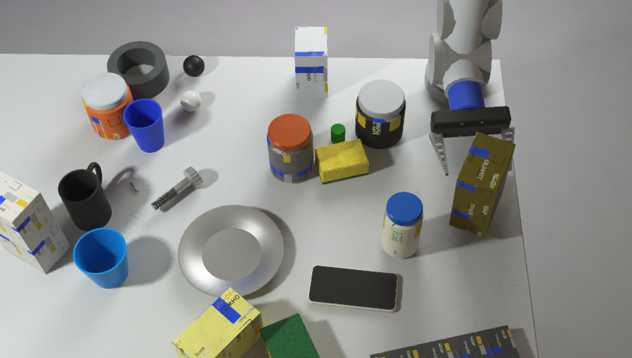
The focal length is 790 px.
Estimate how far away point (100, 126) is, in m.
1.457
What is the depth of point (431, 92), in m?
1.528
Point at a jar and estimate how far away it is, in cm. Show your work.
Location: (107, 104)
Opposite edges: (99, 73), (120, 138)
Size in the image = √((120 − 99)² + (138 − 73)²) = 68 px
Physical size ≈ 12.4 cm
Depth = focal length × physical size / size in the image = 790 × 12.4 / 68 = 144.1 cm
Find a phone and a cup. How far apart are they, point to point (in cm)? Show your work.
Phone: pixel (353, 289), depth ≈ 130.2 cm
Cup: pixel (102, 257), depth ≈ 134.2 cm
Gap across the image ≈ 42.6 cm
Depth gap = 134.2 − 130.2 = 4.0 cm
Distance = √(gap across the image² + depth gap²) = √(42.6² + 4.0²) = 42.8 cm
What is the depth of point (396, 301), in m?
1.289
